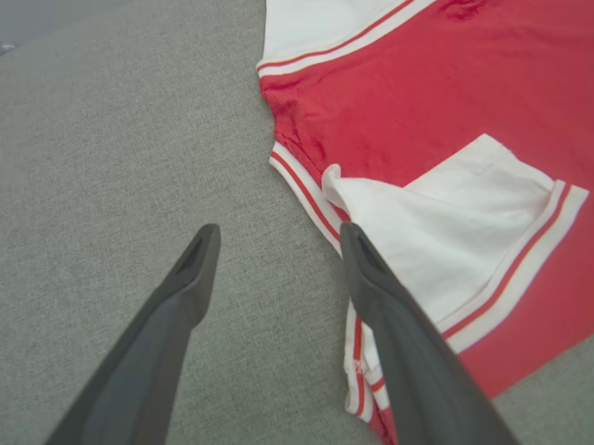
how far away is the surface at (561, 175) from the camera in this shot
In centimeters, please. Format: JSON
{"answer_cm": 19.4}
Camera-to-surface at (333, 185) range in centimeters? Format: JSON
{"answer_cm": 16.1}
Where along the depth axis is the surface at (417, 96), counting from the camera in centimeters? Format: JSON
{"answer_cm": 21.1}
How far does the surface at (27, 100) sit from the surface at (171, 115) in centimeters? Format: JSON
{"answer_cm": 14.4}
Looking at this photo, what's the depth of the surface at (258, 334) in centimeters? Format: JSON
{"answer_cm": 16.8}
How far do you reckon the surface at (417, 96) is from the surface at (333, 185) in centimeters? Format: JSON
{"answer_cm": 10.5}
